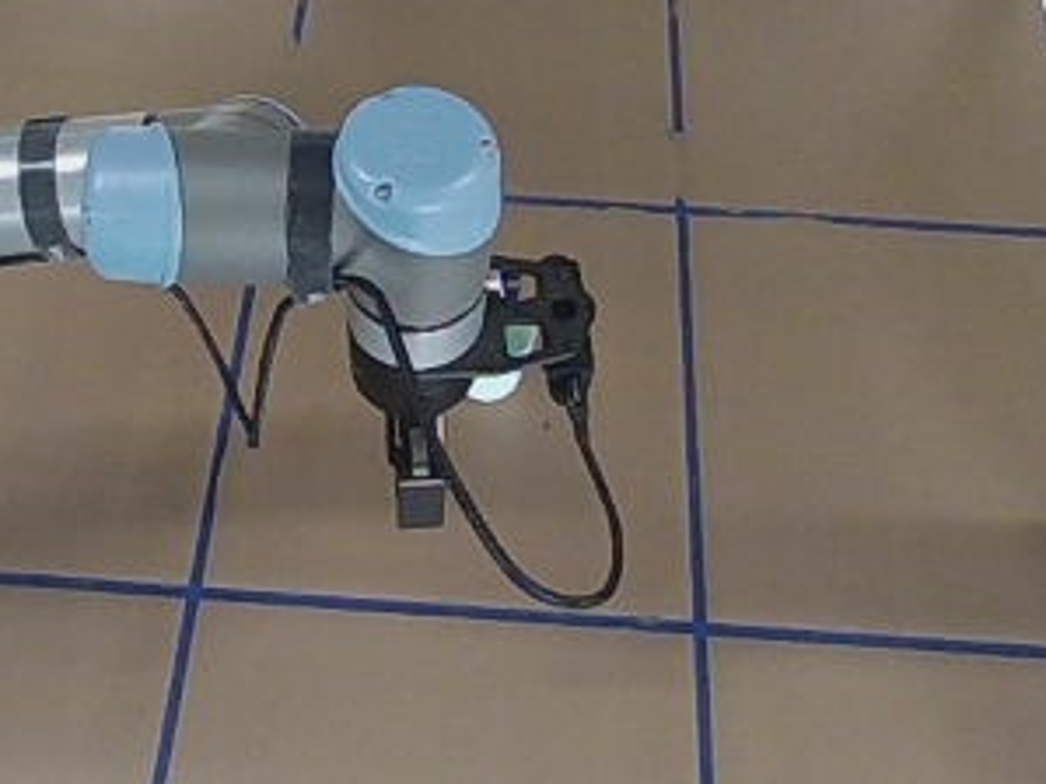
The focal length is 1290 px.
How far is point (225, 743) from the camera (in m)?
0.958
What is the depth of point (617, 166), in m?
1.267
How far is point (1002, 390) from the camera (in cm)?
112.7
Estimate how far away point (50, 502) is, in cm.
106.7
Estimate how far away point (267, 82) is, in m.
1.337
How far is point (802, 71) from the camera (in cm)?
134.3
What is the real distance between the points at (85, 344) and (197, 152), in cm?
60.7
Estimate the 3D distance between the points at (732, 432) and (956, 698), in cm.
26.2
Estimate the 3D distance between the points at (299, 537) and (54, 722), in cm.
22.7
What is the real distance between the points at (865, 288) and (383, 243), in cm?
73.3
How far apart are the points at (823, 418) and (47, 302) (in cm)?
69.9
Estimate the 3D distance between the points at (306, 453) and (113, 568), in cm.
17.9
